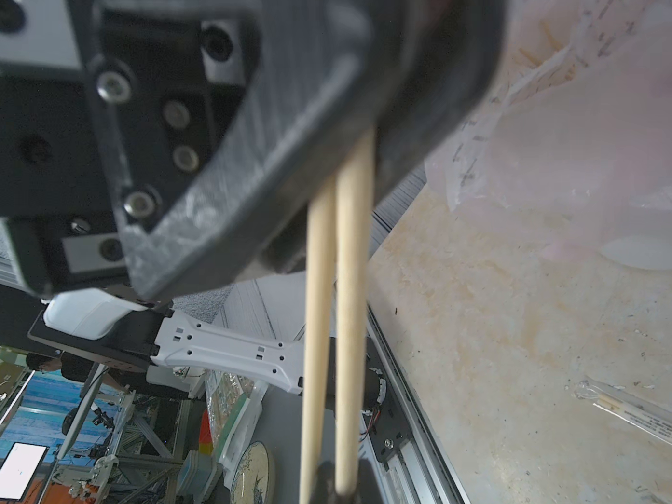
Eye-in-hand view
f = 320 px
More than 10 inches between the camera and the point at column 381, row 412? Return a boolean.
true

the point at column 418, row 393 or the point at column 501, row 380 nearer to camera
the point at column 501, row 380

Which is further into the scene, the point at column 566, row 423 or the point at column 75, row 211?
the point at column 566, row 423

distance camera the point at column 559, row 264
In inches, please.
14.3 inches

Distance of the point at column 45, row 55 from the lens in inches?
2.7 inches

Estimate the true distance between the point at column 381, row 412 and the point at column 559, row 264. In inches, please.
12.0 inches

